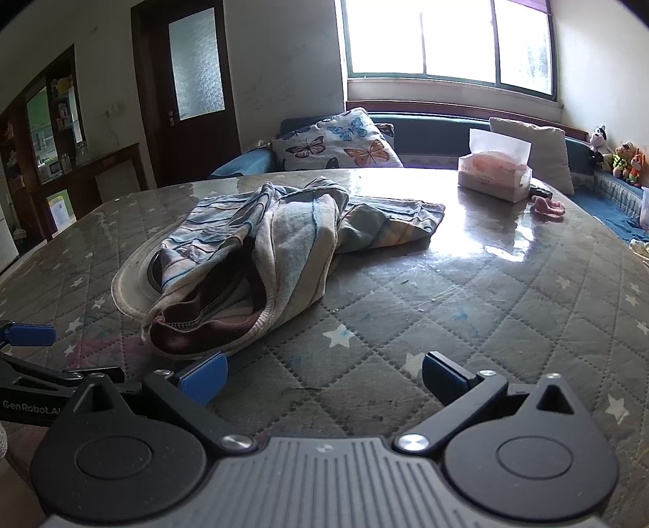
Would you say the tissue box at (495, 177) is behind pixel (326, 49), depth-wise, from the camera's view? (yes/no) No.
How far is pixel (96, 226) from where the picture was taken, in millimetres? Approximately 533 mm.
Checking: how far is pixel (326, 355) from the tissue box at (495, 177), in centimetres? Approximately 43.0 cm.
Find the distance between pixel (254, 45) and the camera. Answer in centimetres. Approximately 156.6 cm.
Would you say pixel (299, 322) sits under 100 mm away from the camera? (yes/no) No.
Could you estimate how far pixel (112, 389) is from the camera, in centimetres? Approximately 6.8 cm.
